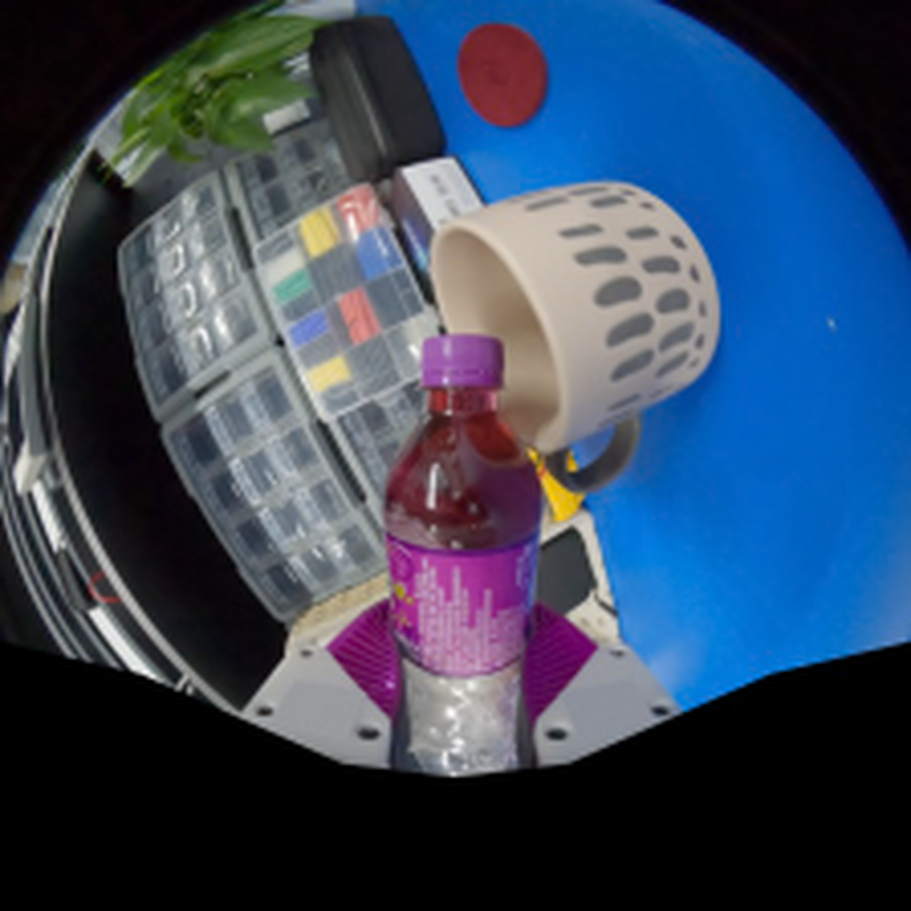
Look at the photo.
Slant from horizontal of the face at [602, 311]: 85°
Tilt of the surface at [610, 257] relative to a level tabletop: 86°
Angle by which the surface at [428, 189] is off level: 90°
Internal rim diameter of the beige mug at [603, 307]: 84 mm
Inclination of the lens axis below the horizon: 8°
